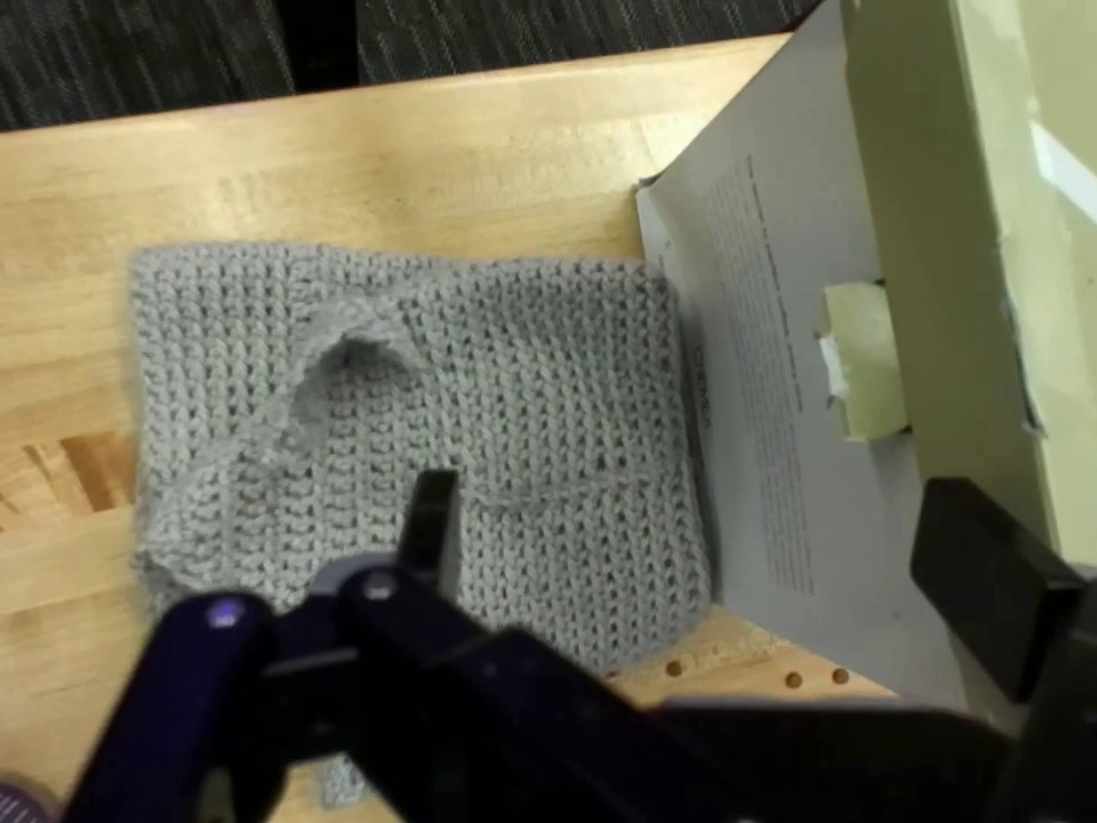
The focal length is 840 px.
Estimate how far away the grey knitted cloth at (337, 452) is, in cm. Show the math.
Physical size ≈ 18.2 cm
Endpoints: (140, 442), (692, 471)
Apparent size = √((692 − 140)² + (471 − 442)²) = 553 px
Distance = focal length × physical size ÷ apparent size = 840 × 18.2 ÷ 553 = 27.6 cm
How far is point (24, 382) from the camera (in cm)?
27.8
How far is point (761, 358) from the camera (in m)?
0.235
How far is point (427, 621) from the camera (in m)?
0.105
